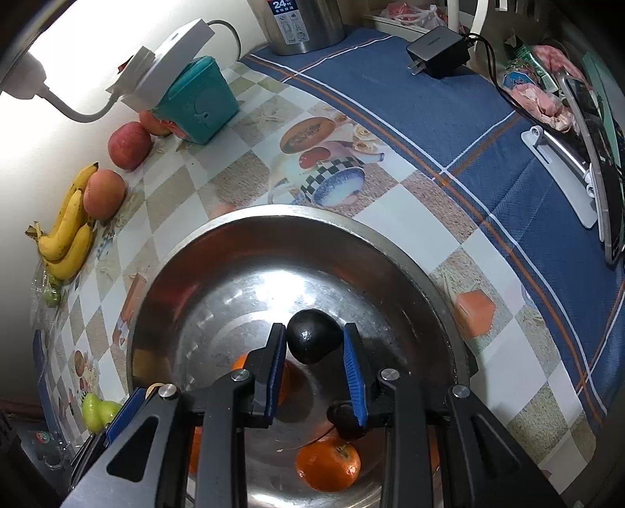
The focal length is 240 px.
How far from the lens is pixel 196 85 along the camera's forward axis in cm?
16.5

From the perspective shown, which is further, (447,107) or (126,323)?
(126,323)

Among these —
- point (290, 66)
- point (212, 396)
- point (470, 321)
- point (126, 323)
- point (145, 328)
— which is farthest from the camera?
point (290, 66)

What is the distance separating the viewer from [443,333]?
9.8cm

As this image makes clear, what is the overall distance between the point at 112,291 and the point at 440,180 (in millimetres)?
351

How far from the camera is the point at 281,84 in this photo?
0.23 metres

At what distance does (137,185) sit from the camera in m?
0.25

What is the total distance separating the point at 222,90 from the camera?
194mm

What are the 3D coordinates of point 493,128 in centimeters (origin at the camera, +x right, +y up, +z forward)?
(17.3, 13.3, 14.8)

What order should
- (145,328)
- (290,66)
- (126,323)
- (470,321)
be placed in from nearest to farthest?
1. (470,321)
2. (145,328)
3. (126,323)
4. (290,66)

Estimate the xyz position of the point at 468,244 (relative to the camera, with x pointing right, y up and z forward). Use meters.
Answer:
(0.104, 0.016, 0.133)

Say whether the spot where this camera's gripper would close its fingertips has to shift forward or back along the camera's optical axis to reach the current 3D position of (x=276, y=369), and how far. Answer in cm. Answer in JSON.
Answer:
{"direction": "back", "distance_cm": 4.3}

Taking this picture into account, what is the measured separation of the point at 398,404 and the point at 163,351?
0.594 ft

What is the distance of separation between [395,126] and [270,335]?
0.19 metres

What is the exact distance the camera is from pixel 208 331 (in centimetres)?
16.6

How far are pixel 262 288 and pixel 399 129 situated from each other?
17.1cm

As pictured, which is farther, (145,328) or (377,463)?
(145,328)

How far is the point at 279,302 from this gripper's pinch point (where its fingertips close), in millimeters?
38

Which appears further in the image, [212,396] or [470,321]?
[470,321]

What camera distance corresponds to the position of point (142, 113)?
22.3 cm

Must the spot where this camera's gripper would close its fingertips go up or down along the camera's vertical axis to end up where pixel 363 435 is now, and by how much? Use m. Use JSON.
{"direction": "down", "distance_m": 0.056}

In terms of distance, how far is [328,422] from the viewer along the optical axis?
5.07 inches

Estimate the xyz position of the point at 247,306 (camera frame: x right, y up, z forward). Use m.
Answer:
(-0.044, -0.026, 0.162)

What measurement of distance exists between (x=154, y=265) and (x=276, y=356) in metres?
0.18

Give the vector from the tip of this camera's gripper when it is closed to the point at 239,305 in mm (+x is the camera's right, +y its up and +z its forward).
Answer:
(-52, 11, 35)

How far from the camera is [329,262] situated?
0.472 ft

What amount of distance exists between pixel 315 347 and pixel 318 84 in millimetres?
262
